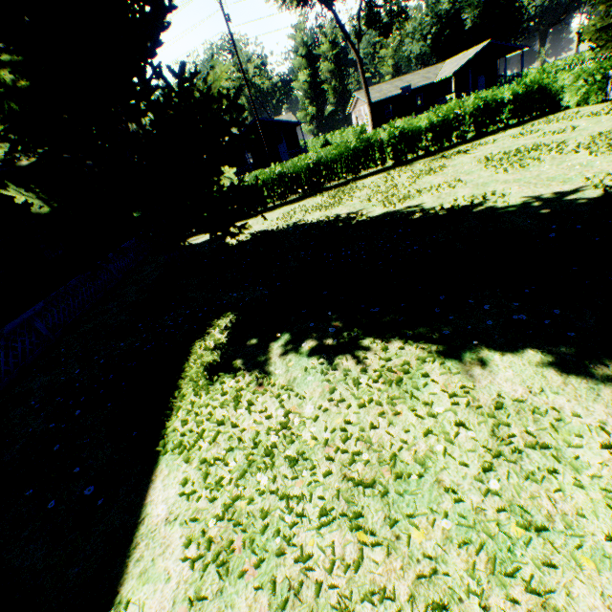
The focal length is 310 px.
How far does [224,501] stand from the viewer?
122 inches

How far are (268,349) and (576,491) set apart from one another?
13.4 feet

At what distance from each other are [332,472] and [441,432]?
1.17 meters

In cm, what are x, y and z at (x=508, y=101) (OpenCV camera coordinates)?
(1176, -1187, 1780)

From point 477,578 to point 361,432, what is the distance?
1480 mm

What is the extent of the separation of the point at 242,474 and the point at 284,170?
16995 millimetres

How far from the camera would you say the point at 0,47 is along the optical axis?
21.6 feet

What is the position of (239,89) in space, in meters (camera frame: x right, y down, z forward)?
(-1.77, -5.78, 8.16)

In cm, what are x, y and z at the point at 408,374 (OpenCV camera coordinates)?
(131, 87, 390)

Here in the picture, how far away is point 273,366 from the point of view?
486 centimetres

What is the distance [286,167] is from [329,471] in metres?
17.3

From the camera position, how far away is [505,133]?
655 inches

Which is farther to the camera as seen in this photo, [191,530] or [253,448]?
[253,448]

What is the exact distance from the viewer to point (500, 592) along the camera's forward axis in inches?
80.0

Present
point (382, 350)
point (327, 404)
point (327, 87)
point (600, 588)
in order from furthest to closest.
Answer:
1. point (327, 87)
2. point (382, 350)
3. point (327, 404)
4. point (600, 588)

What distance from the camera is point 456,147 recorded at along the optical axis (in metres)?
17.2

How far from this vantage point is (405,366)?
12.7 feet

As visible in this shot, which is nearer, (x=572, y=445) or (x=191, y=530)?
(x=572, y=445)

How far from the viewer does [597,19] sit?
19219 millimetres

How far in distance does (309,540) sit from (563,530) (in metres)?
1.92

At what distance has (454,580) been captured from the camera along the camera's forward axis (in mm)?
2145

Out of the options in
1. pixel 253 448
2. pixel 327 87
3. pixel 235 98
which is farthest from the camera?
pixel 327 87
